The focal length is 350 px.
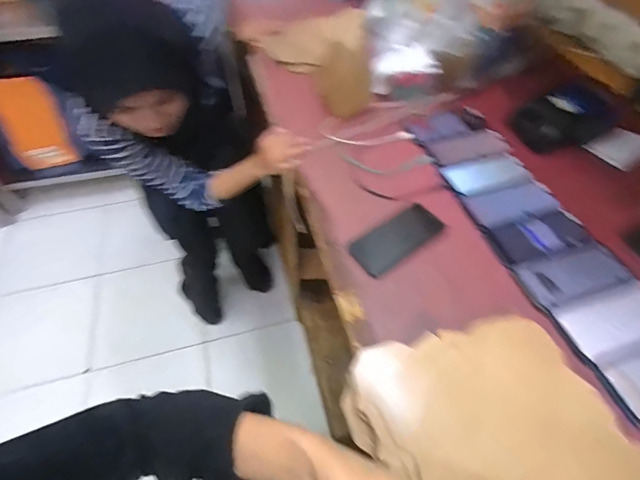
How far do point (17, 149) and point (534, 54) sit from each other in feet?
6.314

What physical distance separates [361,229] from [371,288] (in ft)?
0.345

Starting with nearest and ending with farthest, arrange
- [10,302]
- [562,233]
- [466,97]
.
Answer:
[562,233]
[466,97]
[10,302]

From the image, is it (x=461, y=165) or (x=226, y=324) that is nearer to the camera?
(x=461, y=165)

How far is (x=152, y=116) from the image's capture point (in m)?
0.563

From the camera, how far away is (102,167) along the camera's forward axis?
5.327ft

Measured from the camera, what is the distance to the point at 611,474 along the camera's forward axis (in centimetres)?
33.4

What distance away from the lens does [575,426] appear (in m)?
0.367

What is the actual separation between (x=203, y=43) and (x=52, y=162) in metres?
1.296

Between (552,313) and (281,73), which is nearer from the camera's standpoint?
(552,313)

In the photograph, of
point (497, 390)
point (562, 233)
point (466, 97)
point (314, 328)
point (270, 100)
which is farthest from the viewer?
point (314, 328)

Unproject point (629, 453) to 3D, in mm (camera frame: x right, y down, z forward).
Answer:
(305, 211, 341)

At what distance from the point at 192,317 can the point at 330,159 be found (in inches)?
36.62

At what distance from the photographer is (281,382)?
4.178ft

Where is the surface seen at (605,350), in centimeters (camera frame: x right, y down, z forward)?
(38.2, 14.8, 46.3)

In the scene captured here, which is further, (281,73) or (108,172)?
(108,172)

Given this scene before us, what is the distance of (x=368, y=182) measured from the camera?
64.9 cm

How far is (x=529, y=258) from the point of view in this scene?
54.2cm

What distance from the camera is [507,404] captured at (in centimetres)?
40.7

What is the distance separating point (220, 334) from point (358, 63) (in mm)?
1046

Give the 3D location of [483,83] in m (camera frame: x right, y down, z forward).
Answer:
(0.383, -0.366, 0.810)

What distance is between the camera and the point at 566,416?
37.6cm

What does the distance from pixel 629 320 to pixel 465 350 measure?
0.809 feet
